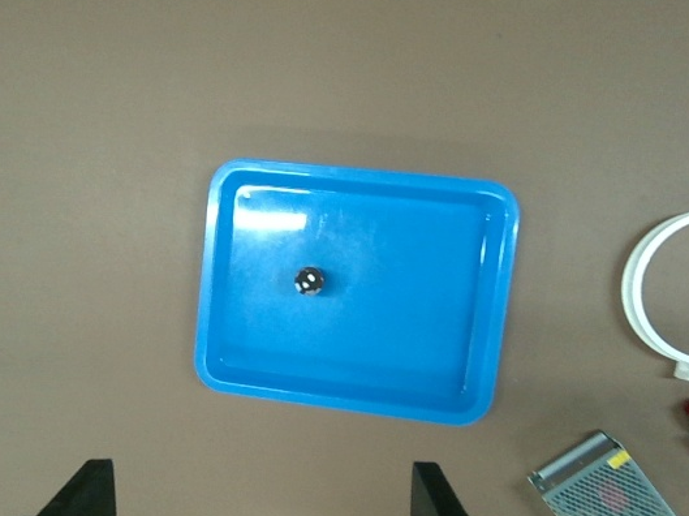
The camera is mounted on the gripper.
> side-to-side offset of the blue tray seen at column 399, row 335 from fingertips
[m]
right 0.129 m
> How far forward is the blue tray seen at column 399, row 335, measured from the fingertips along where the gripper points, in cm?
41.3 cm
